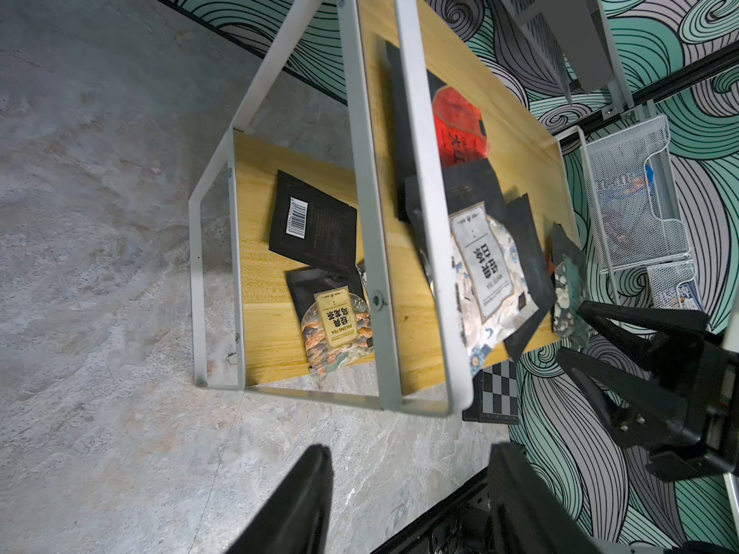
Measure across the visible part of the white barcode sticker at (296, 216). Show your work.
Actual span ~ 3.4 cm
Edges: (295, 236), (298, 199)
Apparent span = sqrt((298 - 295)**2 + (236 - 199)**2) = 37 px
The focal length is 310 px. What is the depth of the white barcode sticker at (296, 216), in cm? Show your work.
Depth = focal length * actual span / apparent span = 310 * 3.4 / 37 = 28.5 cm
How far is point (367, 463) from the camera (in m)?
0.478
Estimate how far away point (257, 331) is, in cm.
24.6
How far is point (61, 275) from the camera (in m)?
0.284
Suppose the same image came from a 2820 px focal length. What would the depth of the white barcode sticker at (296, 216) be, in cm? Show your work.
Depth = focal length * actual span / apparent span = 2820 * 3.4 / 37 = 259.1 cm
